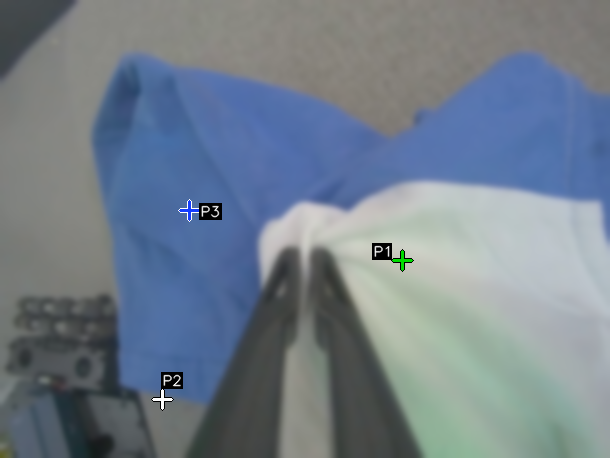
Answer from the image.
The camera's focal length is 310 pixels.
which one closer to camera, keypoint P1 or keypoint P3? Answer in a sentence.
Keypoint P1 is closer.

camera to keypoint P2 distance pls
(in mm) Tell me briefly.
About 155mm.

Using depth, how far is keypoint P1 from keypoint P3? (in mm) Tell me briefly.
Just about 96mm.

